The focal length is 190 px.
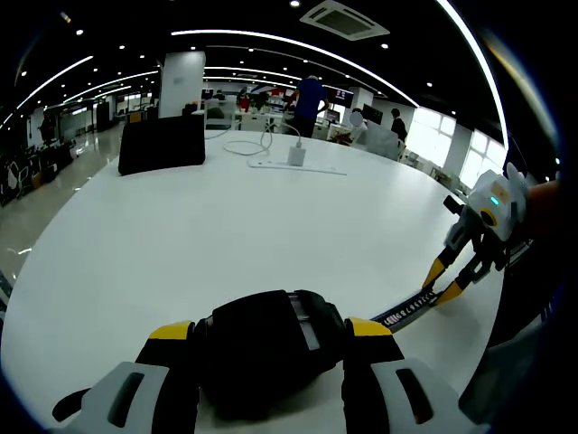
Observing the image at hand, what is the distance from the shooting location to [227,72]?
4568 mm

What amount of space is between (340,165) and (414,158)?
223.62 inches

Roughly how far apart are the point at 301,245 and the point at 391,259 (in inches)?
5.71

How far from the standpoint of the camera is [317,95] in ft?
8.08

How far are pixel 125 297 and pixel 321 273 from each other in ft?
0.71

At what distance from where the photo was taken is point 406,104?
4.31 metres

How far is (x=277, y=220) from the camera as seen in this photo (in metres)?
0.28

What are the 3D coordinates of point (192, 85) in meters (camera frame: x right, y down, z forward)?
(-2.290, -3.814, 3.669)

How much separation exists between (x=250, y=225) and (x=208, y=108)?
319.6 centimetres

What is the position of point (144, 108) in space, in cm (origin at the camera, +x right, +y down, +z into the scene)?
(-380.1, -343.1, 363.8)

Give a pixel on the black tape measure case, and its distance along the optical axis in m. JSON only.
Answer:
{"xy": [266, 349], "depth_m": 0.061}

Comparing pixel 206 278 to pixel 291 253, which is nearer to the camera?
pixel 206 278

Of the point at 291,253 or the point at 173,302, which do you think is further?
the point at 291,253

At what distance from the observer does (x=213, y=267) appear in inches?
7.61

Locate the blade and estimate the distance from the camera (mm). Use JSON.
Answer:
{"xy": [407, 312], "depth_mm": 168}

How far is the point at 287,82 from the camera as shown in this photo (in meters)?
5.03

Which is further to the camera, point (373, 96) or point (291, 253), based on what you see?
point (373, 96)

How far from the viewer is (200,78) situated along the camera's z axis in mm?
3665

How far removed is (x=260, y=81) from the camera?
16.432 feet
